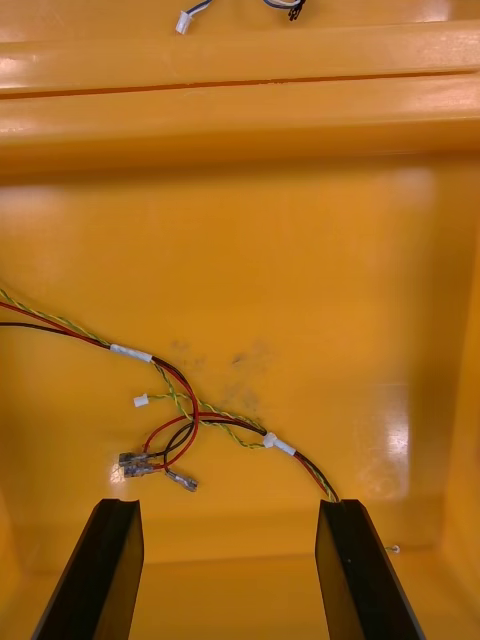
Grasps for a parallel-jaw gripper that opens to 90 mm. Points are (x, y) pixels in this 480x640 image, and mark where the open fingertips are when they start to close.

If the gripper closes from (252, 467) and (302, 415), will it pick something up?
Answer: Yes

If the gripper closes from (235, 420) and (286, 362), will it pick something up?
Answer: No

